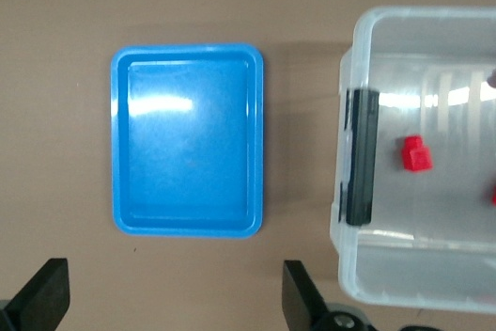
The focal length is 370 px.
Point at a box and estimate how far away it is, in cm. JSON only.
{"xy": [413, 233], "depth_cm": 62.8}
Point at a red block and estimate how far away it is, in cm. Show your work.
Pixel: (415, 153)
Opposite edges: (413, 135), (419, 171)
Size in the image = sqrt((419 - 413)^2 + (171 - 135)^2) = 36 px
Actual size ≈ 5.9 cm
Depth = focal length * actual size / size in the image = 370 * 5.9 / 36 = 60.6 cm
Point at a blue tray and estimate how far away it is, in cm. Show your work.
Pixel: (188, 102)
Opposite edges: (186, 45), (186, 235)
Size in the image = 235 - 45 = 190 px
Actual size ≈ 32.8 cm
Depth = focal length * actual size / size in the image = 370 * 32.8 / 190 = 63.9 cm
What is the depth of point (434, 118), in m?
0.614
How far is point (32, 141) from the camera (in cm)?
68.3
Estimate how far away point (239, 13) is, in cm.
63.7
